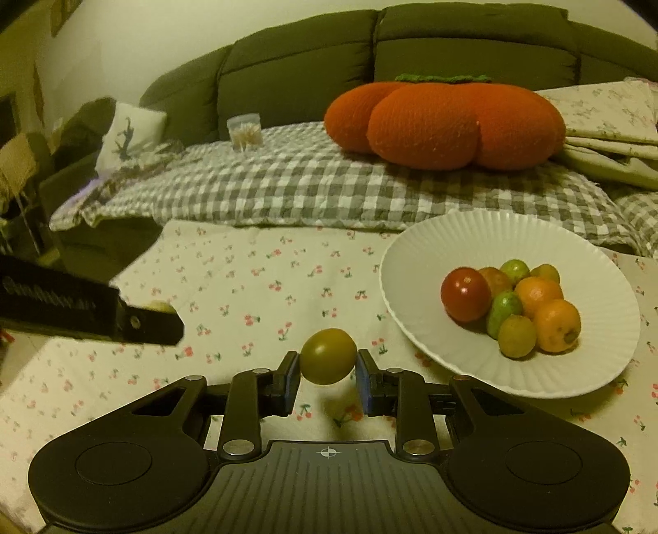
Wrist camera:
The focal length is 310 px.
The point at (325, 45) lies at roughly 728 millimetres from the camera.
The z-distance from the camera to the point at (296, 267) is 313 millimetres.
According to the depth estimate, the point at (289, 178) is 392 millimetres from the camera.
